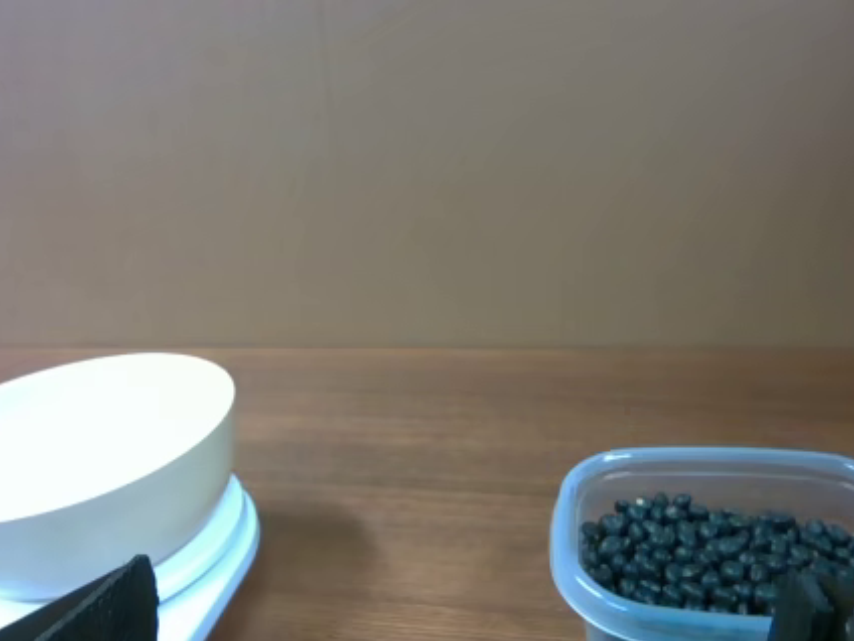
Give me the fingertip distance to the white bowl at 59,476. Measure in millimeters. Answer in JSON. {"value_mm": 389}
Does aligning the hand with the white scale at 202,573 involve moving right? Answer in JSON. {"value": false}
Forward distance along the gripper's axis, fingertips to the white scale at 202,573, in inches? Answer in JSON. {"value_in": 7.4}
